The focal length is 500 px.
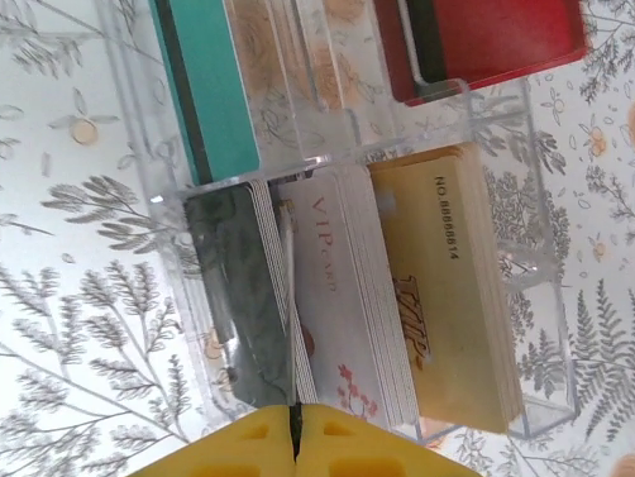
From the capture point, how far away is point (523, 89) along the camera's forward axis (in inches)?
11.33

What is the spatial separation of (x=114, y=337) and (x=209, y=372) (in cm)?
4.2

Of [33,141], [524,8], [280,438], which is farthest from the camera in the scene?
[33,141]

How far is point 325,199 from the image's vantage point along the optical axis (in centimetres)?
15.0

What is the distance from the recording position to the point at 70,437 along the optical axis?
0.183m

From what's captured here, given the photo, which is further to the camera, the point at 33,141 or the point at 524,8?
the point at 33,141

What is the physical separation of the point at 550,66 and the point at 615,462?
0.983 ft

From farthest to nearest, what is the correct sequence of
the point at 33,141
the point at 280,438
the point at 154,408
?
the point at 154,408 → the point at 33,141 → the point at 280,438

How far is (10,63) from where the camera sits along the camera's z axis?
17.3cm

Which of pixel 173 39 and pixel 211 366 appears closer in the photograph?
pixel 173 39

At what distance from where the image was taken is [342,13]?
0.234 m

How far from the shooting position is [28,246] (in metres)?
0.176

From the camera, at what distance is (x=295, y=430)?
7.8 cm

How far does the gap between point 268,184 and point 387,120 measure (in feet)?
0.350

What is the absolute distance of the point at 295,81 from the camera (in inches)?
8.81

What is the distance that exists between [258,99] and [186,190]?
5.2 centimetres

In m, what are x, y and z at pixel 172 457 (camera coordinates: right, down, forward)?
(-0.021, 0.032, 0.070)

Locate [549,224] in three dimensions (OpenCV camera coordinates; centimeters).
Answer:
(13.7, -0.8, 29.9)

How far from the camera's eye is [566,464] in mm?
309

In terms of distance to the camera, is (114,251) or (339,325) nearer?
(339,325)

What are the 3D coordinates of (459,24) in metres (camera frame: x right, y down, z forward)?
(0.042, -0.063, 0.148)

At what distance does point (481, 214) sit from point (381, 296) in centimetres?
3.8

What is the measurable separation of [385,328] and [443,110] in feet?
0.499
